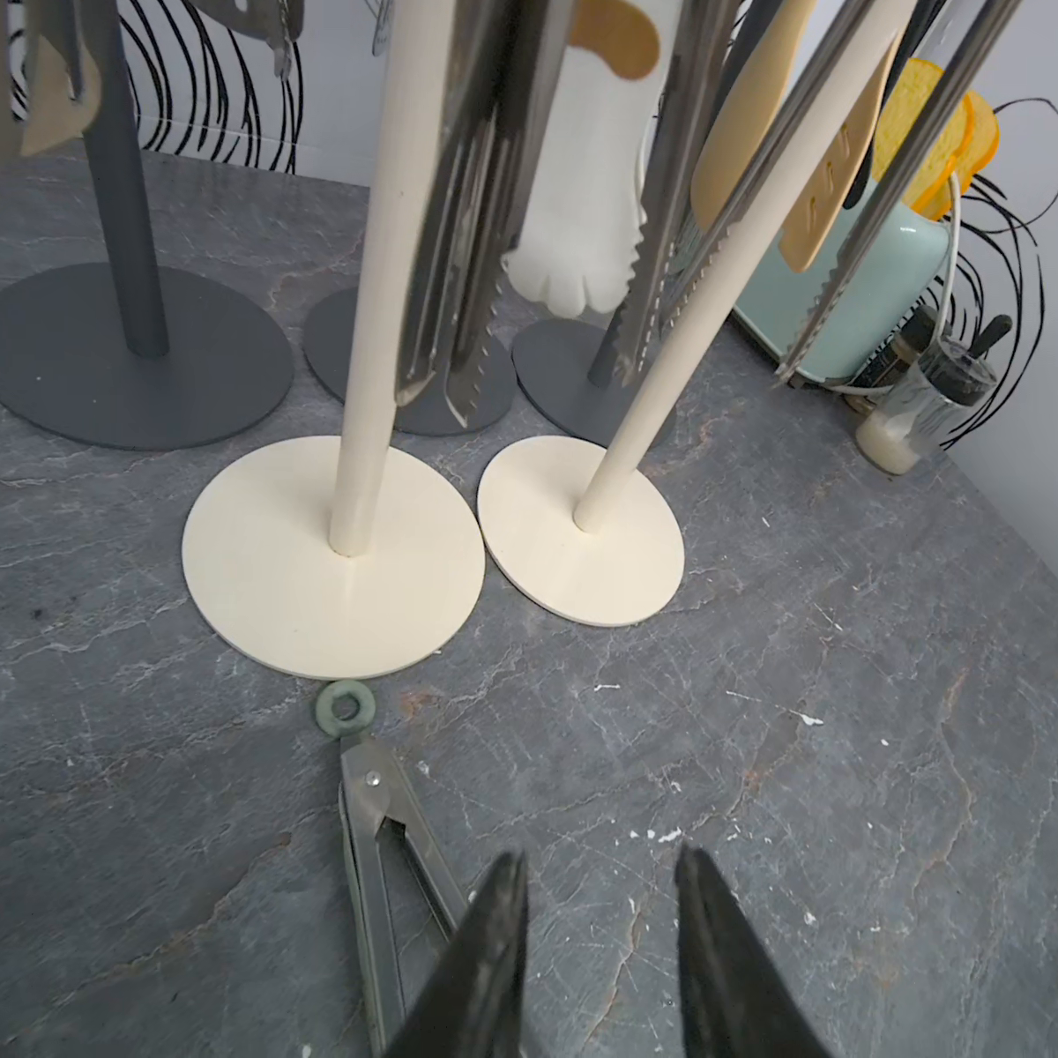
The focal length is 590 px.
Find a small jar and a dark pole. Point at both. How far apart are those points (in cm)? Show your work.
Small jar: at (948, 383), depth ≈ 51.3 cm
Dark pole: at (113, 137), depth ≈ 24.5 cm
Gap across the image ≈ 50.6 cm
Depth gap = 51.3 - 24.5 = 26.8 cm
Straight-line distance = √(gap across the image² + depth gap²) = √(50.6² + 26.8²) = 57.3 cm
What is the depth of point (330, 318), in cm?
39.2
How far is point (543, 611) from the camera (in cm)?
33.0
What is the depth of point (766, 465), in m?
0.503
